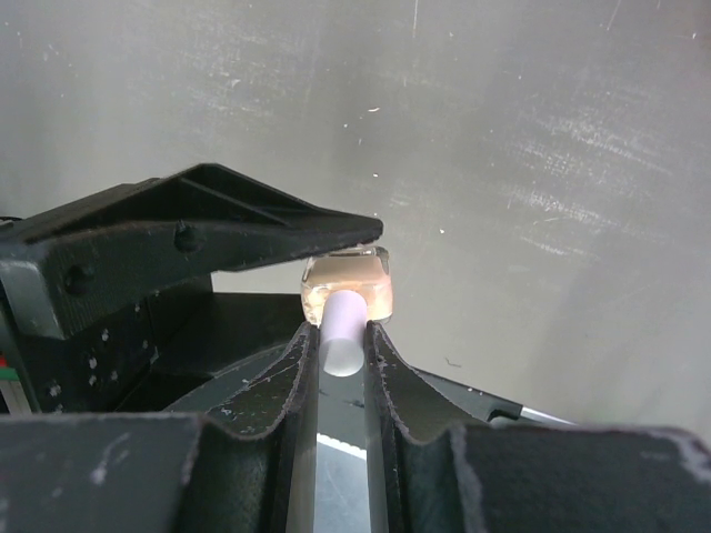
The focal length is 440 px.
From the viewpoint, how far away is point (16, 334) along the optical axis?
10.1 cm

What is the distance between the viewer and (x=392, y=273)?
37.4 centimetres

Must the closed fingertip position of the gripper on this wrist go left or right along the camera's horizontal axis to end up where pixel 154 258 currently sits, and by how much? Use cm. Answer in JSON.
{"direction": "left", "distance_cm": 5.2}

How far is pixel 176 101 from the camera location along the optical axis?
35.8cm

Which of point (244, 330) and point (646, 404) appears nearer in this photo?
point (244, 330)

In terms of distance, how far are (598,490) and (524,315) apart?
35.2 cm

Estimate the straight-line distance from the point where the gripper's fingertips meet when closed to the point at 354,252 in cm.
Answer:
4.3

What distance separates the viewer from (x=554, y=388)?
1.247ft

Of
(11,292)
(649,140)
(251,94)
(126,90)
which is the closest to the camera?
(11,292)

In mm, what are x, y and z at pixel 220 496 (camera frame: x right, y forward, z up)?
(-12, 40, -21)

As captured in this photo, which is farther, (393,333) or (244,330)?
(393,333)

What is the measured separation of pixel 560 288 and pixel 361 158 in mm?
188

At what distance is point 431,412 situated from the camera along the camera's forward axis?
77 mm

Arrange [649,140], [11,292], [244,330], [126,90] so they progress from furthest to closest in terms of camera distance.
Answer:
[126,90] → [649,140] → [244,330] → [11,292]

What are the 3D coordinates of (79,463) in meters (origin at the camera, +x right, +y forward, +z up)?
(-0.021, 0.032, -0.014)

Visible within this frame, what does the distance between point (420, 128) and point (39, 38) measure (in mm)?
330

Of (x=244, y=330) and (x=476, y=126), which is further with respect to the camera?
(x=476, y=126)

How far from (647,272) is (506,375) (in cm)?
14.0

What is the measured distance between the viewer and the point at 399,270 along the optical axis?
371mm

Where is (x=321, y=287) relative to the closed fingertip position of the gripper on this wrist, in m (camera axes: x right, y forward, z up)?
(-0.009, 0.013, 0.014)

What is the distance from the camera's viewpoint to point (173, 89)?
35.4cm

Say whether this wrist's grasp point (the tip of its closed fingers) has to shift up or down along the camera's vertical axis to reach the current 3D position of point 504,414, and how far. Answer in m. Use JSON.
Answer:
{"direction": "down", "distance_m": 0.113}

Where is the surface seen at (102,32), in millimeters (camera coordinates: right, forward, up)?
(-205, 349, 193)

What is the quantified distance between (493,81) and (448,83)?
3.1 centimetres

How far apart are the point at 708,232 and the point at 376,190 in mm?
240

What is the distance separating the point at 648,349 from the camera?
0.347m

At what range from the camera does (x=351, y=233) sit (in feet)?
0.550
